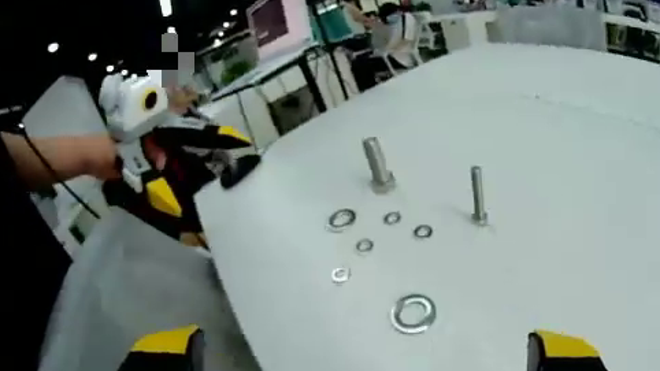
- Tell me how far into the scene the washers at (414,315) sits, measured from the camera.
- 213 millimeters
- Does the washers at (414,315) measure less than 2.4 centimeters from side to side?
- No
